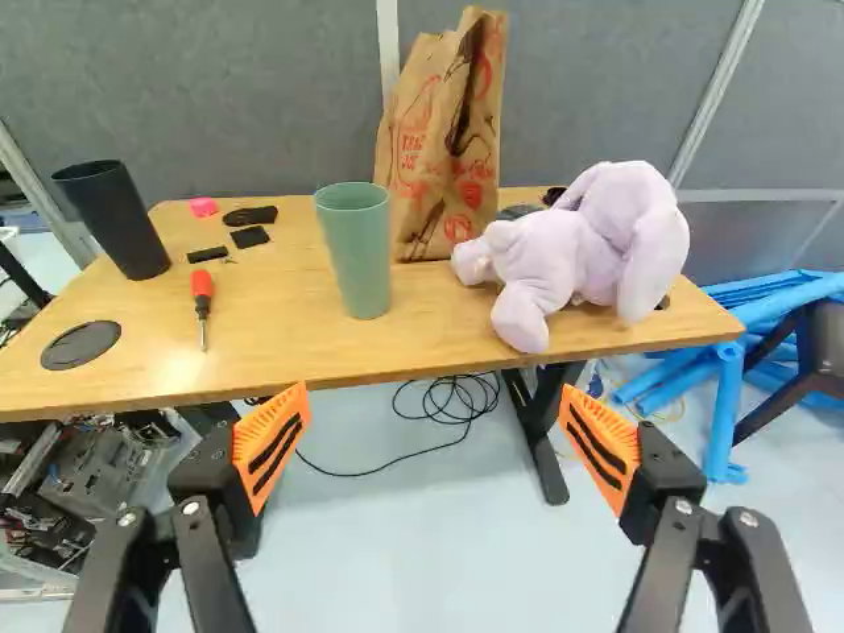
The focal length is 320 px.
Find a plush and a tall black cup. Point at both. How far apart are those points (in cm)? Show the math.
Plush: at (611, 243), depth: about 41.4 cm
Tall black cup: at (100, 190), depth: about 42.8 cm
Difference in the image plane: about 70.6 cm
Depth difference = 42.8 - 41.4 = 1.4 cm
Distance = sqrt(difference in the image plane^2 + depth difference^2) = sqrt(70.6^2 + 1.4^2) = 70.6 cm
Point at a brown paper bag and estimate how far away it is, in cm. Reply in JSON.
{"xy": [441, 121], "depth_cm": 44.0}
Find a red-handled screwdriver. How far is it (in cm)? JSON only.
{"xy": [201, 280], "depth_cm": 48.7}
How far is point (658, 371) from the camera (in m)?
1.204
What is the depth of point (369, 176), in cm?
83.7
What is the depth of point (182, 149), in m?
0.730
